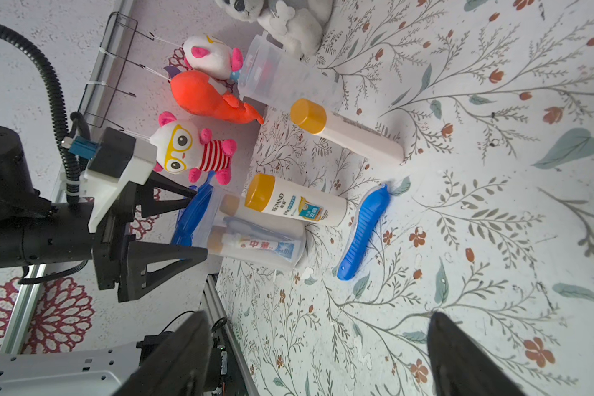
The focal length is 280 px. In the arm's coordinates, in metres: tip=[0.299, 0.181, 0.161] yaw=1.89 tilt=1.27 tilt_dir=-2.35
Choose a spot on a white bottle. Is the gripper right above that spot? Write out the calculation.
White bottle: at (320, 122)
Going straight down, the gripper lands at: (531, 343)
Gap right in the picture ≈ -0.061 m
Gap up in the picture ≈ 0.151 m
Picture right, in the arm's axes = (cos(yaw), sin(yaw)) = (cos(1.89), sin(1.89)) = (-0.314, 0.949)
Picture up, in the arm's axes = (-sin(yaw), cos(yaw)) = (-0.949, -0.314)
Move = gap right * picture right + gap up * picture up = -0.061 * (-0.314, 0.949) + 0.151 * (-0.949, -0.314) = (-0.124, -0.105) m
New position = tip + move = (0.299, 0.181) + (-0.124, -0.105) = (0.175, 0.076) m
Length of the move = sqrt((-0.124)^2 + (-0.105)^2) = 0.162 m
Lined up (within 0.02 m)? 0.162 >= 0.02, so no
